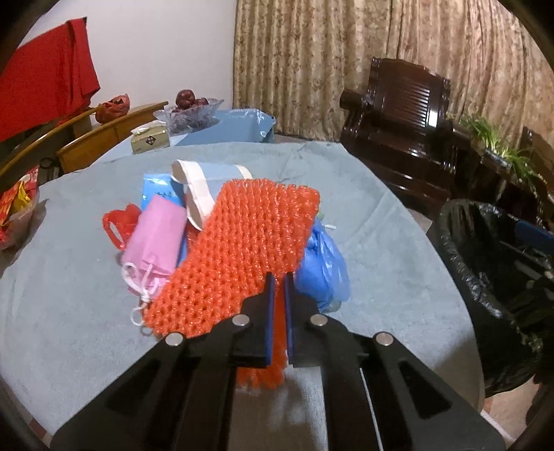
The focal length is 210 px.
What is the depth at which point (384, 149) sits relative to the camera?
3.546ft

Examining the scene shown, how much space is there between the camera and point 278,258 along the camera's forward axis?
0.129 metres

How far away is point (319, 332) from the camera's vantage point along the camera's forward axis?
0.071m

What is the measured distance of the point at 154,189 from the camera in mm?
192

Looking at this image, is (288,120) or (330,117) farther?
(288,120)

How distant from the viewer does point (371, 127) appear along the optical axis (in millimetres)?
1368

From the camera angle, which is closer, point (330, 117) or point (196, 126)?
point (196, 126)

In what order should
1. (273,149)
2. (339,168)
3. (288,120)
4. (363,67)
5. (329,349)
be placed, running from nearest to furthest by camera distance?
1. (329,349)
2. (339,168)
3. (273,149)
4. (363,67)
5. (288,120)

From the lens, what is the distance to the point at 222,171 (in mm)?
201

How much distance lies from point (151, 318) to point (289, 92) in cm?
233.0

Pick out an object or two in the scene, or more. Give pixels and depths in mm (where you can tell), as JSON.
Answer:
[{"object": "table", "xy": [381, 243], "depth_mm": 238}, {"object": "blue plastic bag", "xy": [322, 267], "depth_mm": 159}, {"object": "pink mask", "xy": [156, 236], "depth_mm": 150}, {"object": "orange foam net", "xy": [242, 257]}]

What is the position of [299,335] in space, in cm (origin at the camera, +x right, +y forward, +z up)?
(0.8, 7.2, -4.0)

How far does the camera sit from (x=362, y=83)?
149.9 centimetres

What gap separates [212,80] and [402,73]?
6.125 ft

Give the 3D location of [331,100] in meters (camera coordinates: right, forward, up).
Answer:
(0.516, 1.796, 1.253)

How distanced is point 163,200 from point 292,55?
2267 mm

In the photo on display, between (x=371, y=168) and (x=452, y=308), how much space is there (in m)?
1.184

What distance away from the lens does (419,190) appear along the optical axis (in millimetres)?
1074
